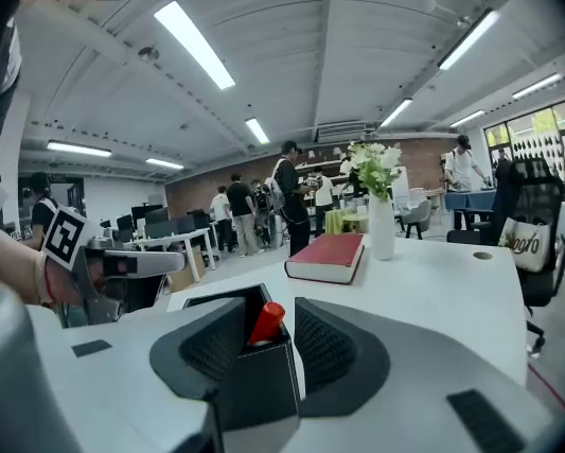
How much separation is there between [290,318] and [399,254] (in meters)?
0.404

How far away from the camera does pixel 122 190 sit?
3.476m

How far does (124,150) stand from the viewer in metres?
2.357

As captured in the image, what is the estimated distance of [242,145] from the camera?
12.832 feet

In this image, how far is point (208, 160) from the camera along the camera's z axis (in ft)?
14.067

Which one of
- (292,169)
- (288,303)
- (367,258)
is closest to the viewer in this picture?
(288,303)

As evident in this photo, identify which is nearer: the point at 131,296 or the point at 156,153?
the point at 131,296

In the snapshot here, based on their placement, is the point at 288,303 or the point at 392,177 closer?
the point at 288,303

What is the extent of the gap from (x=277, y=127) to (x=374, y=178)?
402.7cm

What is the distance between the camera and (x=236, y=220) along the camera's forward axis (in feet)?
10.194

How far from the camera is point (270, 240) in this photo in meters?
3.716

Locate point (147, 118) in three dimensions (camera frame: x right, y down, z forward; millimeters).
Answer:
(-2341, -1906, 1917)

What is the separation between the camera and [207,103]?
7.048 feet

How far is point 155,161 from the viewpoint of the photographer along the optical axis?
305.4cm

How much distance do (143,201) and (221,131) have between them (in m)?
3.757

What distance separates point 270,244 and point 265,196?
3.686ft

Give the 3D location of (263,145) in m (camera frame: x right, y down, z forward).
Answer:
(-0.528, -2.334, 4.305)

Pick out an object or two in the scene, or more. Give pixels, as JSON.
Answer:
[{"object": "black pen holder", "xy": [252, 383]}, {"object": "white counter", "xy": [438, 278]}]
